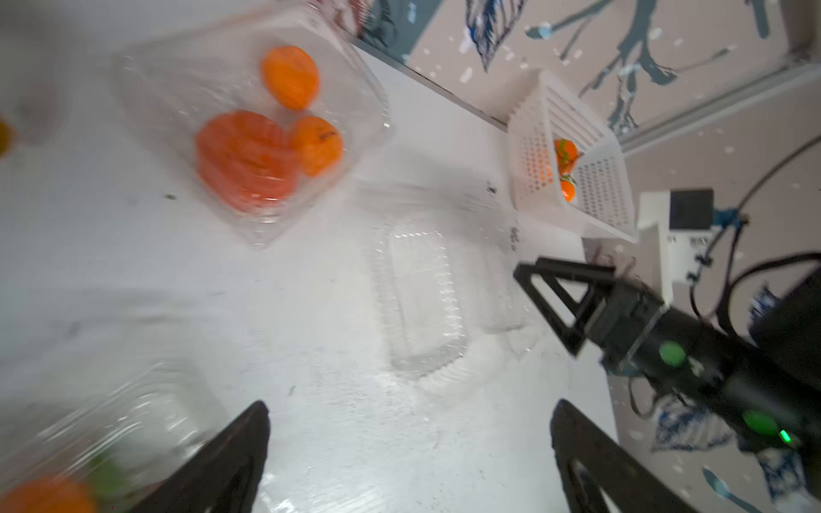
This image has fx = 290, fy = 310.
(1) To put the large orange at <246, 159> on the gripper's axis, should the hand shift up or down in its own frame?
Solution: Up.
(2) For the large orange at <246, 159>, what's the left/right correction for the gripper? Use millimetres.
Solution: Left: 129 millimetres.
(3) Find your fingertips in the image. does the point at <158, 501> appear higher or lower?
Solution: Lower.
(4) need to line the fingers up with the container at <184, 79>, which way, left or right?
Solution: Left.
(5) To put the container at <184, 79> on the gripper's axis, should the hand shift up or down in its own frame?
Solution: Up.
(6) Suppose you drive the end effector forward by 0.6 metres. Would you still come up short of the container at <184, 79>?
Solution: No.
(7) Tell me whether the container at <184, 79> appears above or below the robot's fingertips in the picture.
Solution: Above.
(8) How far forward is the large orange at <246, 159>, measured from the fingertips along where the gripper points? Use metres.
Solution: Approximately 0.172 metres.
